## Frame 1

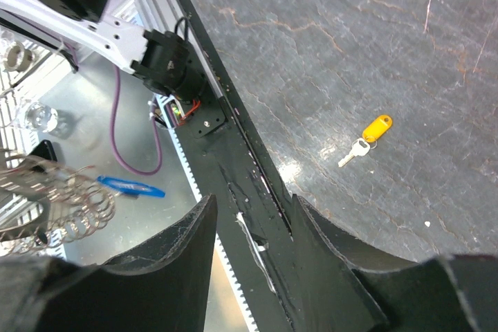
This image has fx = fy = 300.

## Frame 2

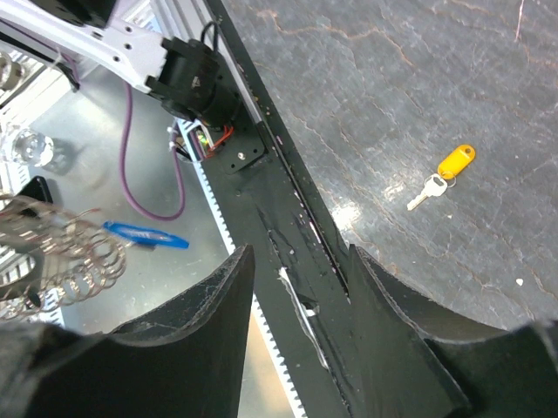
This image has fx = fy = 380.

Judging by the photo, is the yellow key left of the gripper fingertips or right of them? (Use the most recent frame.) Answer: Right
